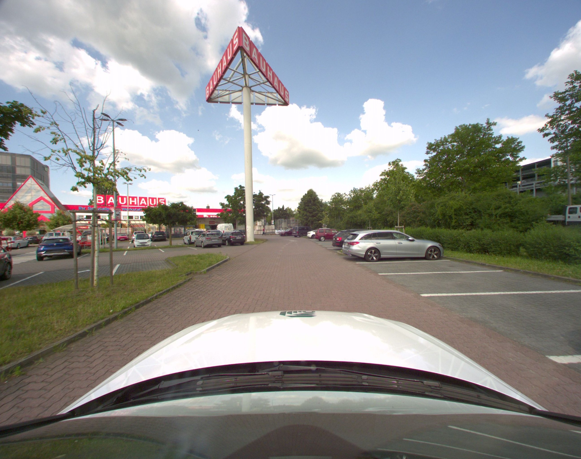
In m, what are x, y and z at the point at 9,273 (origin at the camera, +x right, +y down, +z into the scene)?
(-10.80, 1.69, 8.24)

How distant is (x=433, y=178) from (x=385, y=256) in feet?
80.6

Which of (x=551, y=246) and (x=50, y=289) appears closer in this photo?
(x=50, y=289)

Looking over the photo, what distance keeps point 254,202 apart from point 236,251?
15246 millimetres

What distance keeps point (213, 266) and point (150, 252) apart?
13.9m

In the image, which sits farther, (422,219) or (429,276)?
(422,219)

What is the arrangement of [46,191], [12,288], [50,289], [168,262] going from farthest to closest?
[46,191] > [168,262] > [12,288] > [50,289]

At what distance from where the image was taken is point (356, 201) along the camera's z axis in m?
57.2

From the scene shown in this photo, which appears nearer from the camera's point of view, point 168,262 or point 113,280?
point 113,280

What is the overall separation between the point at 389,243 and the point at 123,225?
7435 centimetres

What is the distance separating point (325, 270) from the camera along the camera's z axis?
26.4 ft

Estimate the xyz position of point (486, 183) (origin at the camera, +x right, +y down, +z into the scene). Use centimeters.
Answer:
(2105, -484, 2384)

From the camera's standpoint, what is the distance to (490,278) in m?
6.41

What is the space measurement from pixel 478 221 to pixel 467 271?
34.2 feet

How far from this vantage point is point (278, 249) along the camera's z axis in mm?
16763

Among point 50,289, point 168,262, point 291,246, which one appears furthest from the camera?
point 291,246

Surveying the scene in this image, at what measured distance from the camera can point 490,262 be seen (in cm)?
829

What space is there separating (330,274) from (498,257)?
7.61m

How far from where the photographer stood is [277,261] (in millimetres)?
10293

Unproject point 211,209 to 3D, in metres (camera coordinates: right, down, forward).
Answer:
(-30.32, -6.78, 78.91)

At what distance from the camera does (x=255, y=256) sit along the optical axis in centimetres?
1276

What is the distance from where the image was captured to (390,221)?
25.2 metres

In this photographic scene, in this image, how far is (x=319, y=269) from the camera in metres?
8.16
